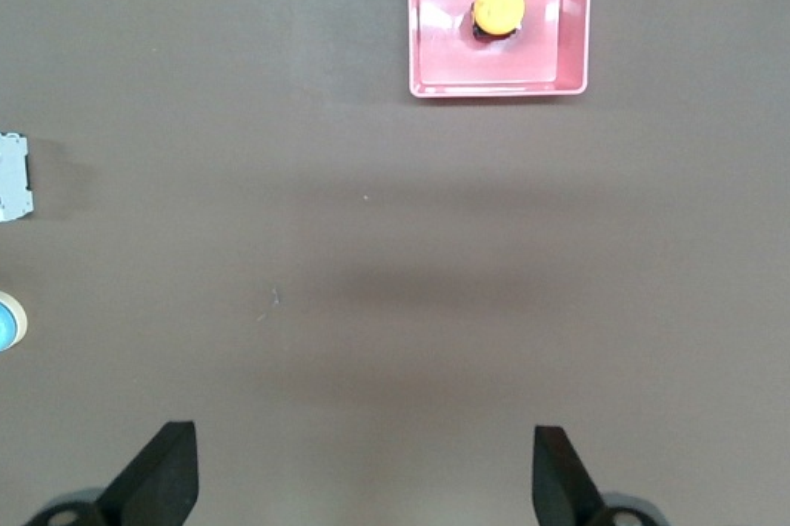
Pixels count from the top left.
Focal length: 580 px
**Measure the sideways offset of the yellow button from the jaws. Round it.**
Right 8 centimeters.

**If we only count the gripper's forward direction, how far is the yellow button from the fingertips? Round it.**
29 centimeters.

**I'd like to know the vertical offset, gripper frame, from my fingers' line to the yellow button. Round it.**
Up 20 centimeters.

